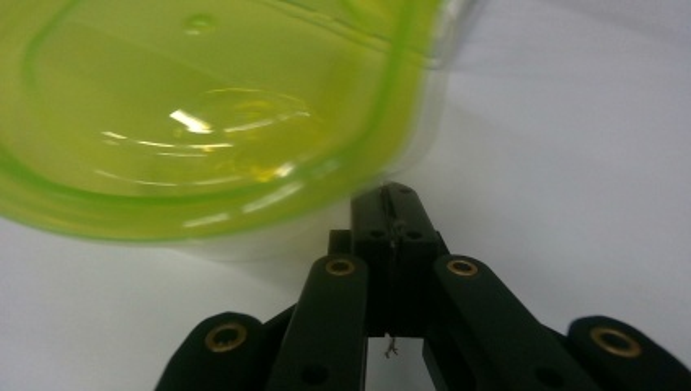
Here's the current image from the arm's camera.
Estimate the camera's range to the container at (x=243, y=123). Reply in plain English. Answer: The camera is separated from the container at (x=243, y=123) by 13.7 cm.
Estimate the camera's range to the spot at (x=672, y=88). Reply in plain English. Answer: The camera is separated from the spot at (x=672, y=88) by 16.1 cm.
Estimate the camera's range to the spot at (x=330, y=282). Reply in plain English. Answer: The camera is separated from the spot at (x=330, y=282) by 6.9 cm.
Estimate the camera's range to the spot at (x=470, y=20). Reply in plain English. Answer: The camera is separated from the spot at (x=470, y=20) by 17.3 cm.
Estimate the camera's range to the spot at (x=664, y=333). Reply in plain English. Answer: The camera is separated from the spot at (x=664, y=333) by 11.1 cm.
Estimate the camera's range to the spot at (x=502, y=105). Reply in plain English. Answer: The camera is separated from the spot at (x=502, y=105) by 15.2 cm.
